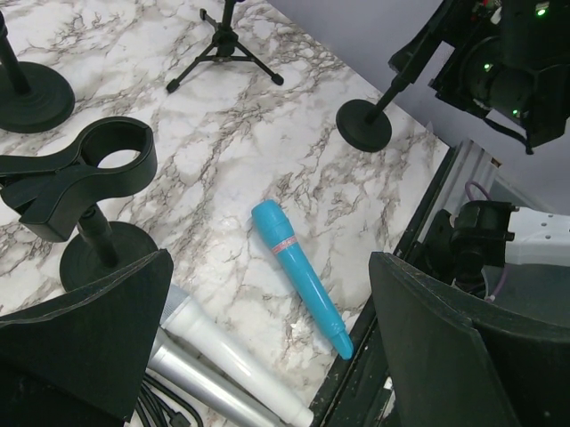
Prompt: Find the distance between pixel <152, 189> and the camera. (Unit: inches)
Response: 18.8 in.

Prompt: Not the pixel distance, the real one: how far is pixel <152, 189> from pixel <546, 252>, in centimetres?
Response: Best guess: 51.1 cm.

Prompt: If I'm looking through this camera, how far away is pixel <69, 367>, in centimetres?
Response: Its depth is about 7.8 cm.

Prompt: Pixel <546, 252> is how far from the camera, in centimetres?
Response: Roughly 42.2 cm.

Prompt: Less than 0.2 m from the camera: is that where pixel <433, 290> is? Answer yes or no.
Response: Yes

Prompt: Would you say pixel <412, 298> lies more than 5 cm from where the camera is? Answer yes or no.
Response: Yes

